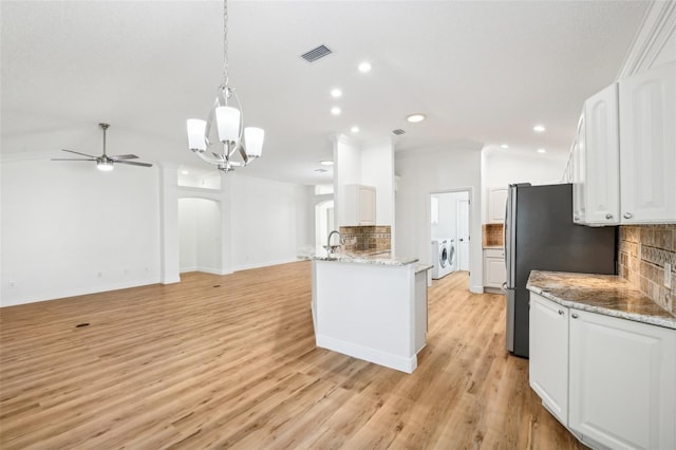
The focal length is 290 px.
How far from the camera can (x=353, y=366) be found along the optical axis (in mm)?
2896

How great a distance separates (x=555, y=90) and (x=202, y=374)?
4402 mm

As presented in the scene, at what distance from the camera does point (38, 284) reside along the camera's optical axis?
5.48m

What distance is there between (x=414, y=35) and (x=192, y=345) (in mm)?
3822

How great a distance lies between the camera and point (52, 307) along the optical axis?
5070 mm

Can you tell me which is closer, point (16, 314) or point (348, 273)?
point (348, 273)

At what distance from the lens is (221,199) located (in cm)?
831

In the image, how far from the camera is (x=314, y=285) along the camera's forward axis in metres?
3.74

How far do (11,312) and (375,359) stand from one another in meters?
6.04

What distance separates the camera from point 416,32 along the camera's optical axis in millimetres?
2154

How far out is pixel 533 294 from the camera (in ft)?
7.39

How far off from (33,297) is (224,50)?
20.7ft

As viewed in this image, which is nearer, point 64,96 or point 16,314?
point 64,96

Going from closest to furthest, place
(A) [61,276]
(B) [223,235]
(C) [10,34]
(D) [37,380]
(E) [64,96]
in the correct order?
1. (C) [10,34]
2. (D) [37,380]
3. (E) [64,96]
4. (A) [61,276]
5. (B) [223,235]

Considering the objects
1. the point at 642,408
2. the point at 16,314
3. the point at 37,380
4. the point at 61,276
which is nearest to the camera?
the point at 642,408

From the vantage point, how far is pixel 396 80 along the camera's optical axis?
2.95 metres

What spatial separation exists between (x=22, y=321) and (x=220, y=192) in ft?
15.7

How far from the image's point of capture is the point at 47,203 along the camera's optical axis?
18.2ft

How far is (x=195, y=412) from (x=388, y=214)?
3997mm

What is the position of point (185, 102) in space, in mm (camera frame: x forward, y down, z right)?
(3527, -1459, -1826)

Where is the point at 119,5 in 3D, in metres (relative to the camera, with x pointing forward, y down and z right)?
(1.92, -1.43, -1.42)

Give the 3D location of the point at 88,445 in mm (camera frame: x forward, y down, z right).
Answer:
(1883, 1406, -1595)

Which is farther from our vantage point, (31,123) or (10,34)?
(31,123)
